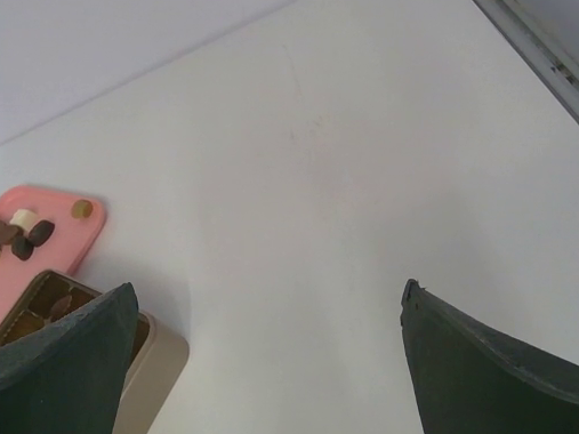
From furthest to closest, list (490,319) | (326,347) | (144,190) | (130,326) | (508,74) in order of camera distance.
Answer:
(144,190) → (508,74) → (326,347) → (490,319) → (130,326)

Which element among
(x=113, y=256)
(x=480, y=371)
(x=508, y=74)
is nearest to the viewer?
(x=480, y=371)

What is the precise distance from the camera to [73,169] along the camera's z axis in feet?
2.212

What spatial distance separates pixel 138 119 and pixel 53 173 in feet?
0.476

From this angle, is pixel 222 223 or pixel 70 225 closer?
pixel 222 223

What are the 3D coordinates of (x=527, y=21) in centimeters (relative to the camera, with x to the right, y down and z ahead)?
(26.1, -21.5, 55.7)

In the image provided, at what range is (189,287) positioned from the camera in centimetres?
48.9

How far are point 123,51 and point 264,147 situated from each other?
0.310 meters

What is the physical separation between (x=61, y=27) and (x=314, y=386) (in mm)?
592

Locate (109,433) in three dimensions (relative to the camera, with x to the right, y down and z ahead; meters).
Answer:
(-0.046, 0.054, 0.120)

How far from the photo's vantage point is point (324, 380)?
38.8cm

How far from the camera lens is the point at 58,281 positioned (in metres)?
0.485

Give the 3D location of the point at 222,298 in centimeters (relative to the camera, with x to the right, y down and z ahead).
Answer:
(-6.5, 7.8, 46.7)

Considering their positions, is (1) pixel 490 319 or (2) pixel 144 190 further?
(2) pixel 144 190

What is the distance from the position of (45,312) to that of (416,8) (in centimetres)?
54.4

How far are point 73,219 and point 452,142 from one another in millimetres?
454

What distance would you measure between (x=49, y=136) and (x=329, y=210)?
19.68 inches

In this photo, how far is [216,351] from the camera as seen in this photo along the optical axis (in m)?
0.437

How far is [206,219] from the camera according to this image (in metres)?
0.531

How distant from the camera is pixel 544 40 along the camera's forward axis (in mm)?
535

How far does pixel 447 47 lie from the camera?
0.552m

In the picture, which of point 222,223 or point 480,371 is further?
point 222,223

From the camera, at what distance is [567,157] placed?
1.402 feet
